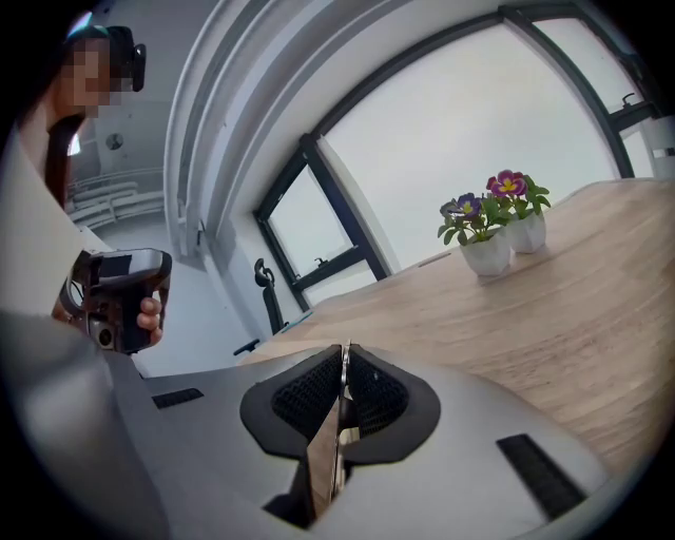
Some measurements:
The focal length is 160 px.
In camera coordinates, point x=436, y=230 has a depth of 78.9 cm.
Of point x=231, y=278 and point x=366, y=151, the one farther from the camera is point x=231, y=278.
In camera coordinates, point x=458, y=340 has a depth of 15.3 cm.
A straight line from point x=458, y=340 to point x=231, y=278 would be 210.7 cm long.
